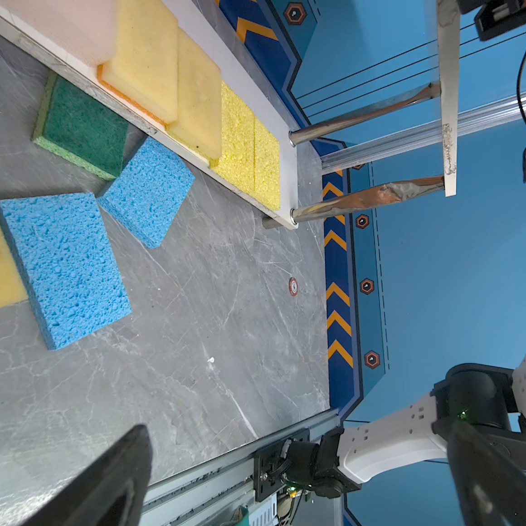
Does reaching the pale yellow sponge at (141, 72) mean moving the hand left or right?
Easy: left.
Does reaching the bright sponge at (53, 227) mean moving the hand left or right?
Easy: left.
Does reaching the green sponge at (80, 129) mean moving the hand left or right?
Easy: left.
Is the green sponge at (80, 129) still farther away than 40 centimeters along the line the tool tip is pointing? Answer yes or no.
No.
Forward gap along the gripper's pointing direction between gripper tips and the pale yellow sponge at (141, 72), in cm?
Around 26.9 centimeters forward.
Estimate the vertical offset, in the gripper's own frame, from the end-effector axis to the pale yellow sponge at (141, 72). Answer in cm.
You'd move 11.2 centimeters up.
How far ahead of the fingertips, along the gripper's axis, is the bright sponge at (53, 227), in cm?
19.6 centimeters along the approach axis.
